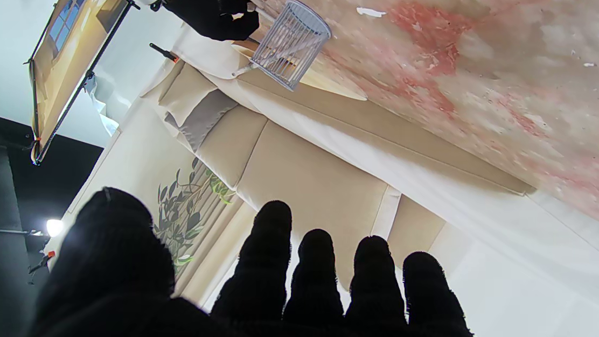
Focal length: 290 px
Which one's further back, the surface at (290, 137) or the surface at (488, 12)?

The surface at (290, 137).

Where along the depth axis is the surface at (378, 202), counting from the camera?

Approximately 23.7 inches.

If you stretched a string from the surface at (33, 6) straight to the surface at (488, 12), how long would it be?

Approximately 151.1 inches.

